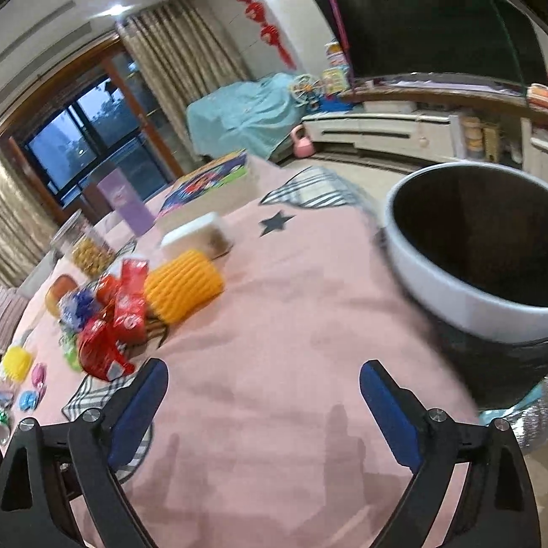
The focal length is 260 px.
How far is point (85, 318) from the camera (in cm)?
27.3
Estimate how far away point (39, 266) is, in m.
1.837
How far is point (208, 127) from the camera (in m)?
1.908
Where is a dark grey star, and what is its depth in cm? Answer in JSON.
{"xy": [276, 223], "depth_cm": 30.7}
